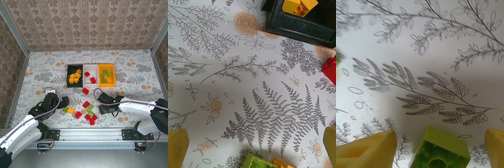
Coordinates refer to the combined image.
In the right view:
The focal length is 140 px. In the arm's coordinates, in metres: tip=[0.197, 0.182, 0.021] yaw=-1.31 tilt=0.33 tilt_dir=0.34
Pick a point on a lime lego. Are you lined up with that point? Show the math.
Lime lego: at (440, 154)
Going straight down, the gripper lands at: (441, 136)
Gap right in the picture ≈ 0.000 m
Gap up in the picture ≈ -0.009 m
Picture right, in the arm's axes = (cos(yaw), sin(yaw)) = (cos(-1.31), sin(-1.31)) = (0.258, -0.966)
Picture up, in the arm's axes = (-sin(yaw), cos(yaw)) = (0.966, 0.258)
Move = gap right · picture right + gap up · picture up = 0.000 · (0.258, -0.966) + (-0.009) · (0.966, 0.258) = (-0.009, -0.002) m
Goal = tip + move = (0.197, 0.182) + (-0.009, -0.002) = (0.188, 0.180) m
Length of the move = √((-0.009)² + (-0.002)²) = 0.009 m
Lined up (within 0.02 m)? 0.009 < 0.02, so yes
